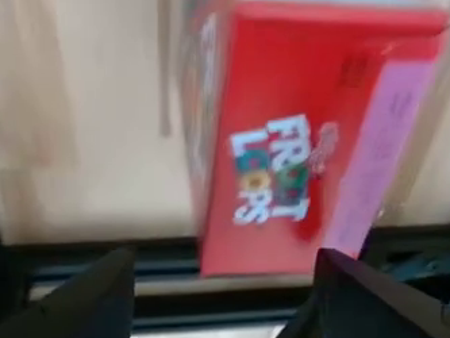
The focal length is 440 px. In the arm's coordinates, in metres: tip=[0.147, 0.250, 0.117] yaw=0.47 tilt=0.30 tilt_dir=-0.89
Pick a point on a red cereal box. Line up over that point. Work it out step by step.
Red cereal box: at (291, 137)
Spot straight below the gripper: (222, 248)
Gap right in the image ≈ 0.013 m
Gap up in the image ≈ 0.034 m
Image right, in the arm's axes = (cos(yaw), sin(yaw)) = (cos(0.47), sin(0.47)) = (0.892, 0.453)
Image up, in the arm's axes = (-sin(yaw), cos(yaw)) = (-0.453, 0.892)
Move = gap right × image right + gap up × image up = 0.013 × (0.892, 0.453) + 0.034 × (-0.453, 0.892) = (-0.004, 0.036) m
Target = tip + move = (0.147, 0.250) + (-0.004, 0.036) = (0.143, 0.286) m
Distance to move = √((-0.004)² + 0.036²) = 0.036 m
Lined up already (within 0.02 m)? 0.036 ≥ 0.02, so no
